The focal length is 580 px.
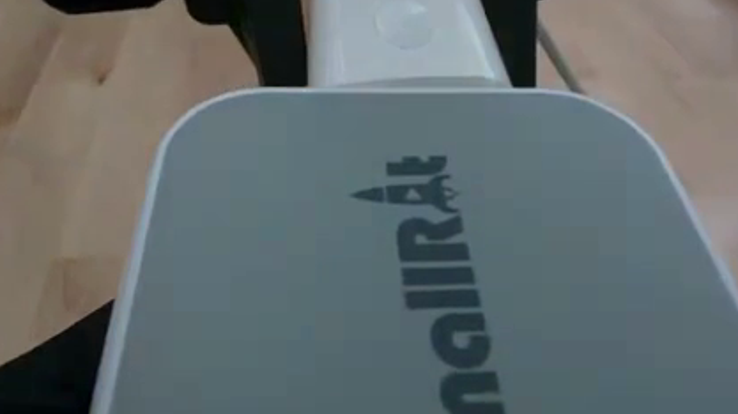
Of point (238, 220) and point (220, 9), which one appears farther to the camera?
point (220, 9)

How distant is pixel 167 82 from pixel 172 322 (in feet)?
1.006

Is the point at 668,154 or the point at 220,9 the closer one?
the point at 220,9

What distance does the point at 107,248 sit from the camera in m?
0.245

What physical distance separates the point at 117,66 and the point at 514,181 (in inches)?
13.00

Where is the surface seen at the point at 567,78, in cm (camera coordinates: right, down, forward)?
(12.1, -7.9, 36.0)

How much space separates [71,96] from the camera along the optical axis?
0.312 m

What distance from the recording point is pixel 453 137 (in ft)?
0.225

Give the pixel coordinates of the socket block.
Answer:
(438, 321)

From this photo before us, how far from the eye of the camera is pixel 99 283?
233mm

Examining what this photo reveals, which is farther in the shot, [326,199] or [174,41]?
[174,41]

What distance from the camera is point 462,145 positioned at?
0.068 metres

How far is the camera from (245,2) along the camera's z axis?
11.6 cm

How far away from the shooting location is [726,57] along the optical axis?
39.5cm

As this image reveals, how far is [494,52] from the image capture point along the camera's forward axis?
8.8 centimetres

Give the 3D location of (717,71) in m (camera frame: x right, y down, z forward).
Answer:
(0.224, -0.088, 0.382)
